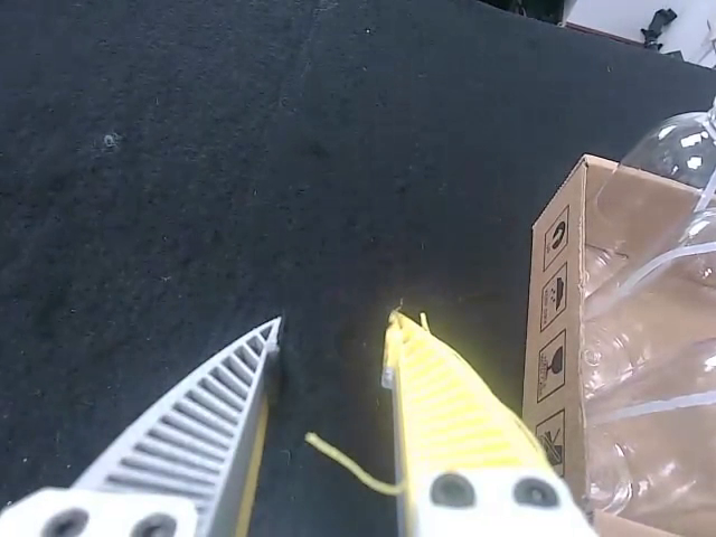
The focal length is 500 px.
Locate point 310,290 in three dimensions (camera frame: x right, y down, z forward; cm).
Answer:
(-2.2, 1.1, 24.4)

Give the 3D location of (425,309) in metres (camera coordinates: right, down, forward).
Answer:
(0.033, 0.020, 0.242)

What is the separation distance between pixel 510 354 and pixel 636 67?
0.281 m

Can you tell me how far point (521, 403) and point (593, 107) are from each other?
232 millimetres

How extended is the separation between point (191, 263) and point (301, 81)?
165 mm

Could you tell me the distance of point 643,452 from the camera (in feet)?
0.667

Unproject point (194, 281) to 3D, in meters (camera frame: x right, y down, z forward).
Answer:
(-0.077, 0.006, 0.242)

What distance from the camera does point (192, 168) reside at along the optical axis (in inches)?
11.30

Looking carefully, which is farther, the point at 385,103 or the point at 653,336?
the point at 385,103

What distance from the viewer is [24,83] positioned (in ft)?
1.081

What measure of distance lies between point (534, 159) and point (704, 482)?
192 millimetres

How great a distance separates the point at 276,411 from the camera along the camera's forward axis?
0.207 metres

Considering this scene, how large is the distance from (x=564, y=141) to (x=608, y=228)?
0.322ft

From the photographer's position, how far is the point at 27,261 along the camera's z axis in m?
0.244

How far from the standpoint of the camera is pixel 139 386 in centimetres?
20.9

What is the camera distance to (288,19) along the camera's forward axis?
1.288 feet

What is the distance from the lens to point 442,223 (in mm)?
276

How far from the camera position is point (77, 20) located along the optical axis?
37.7 cm

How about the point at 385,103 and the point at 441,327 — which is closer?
the point at 441,327

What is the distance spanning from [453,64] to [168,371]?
0.290 metres
